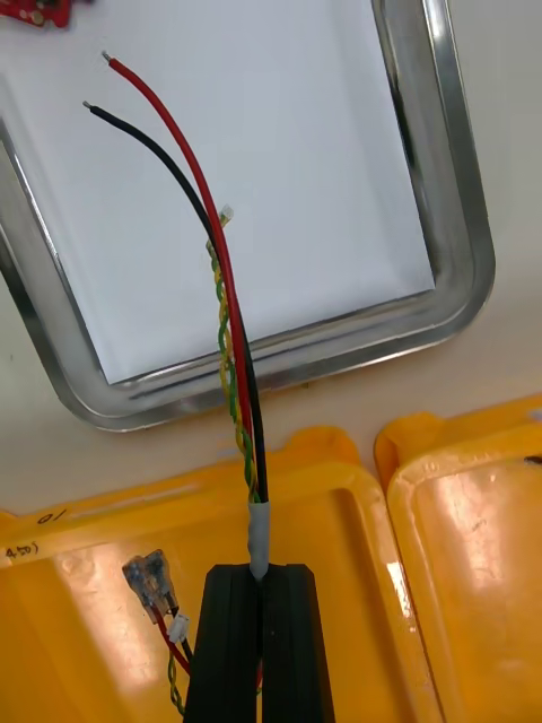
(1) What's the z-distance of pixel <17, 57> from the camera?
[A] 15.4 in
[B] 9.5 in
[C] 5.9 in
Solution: B
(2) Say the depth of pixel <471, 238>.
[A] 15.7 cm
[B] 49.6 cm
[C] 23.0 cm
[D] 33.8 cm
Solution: C
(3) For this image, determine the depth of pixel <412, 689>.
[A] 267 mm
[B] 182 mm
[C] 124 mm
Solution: A
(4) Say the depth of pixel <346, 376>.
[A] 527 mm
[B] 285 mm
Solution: B
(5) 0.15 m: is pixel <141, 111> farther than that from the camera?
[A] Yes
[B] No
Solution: A
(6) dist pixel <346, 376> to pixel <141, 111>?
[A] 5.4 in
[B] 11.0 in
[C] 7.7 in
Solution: C
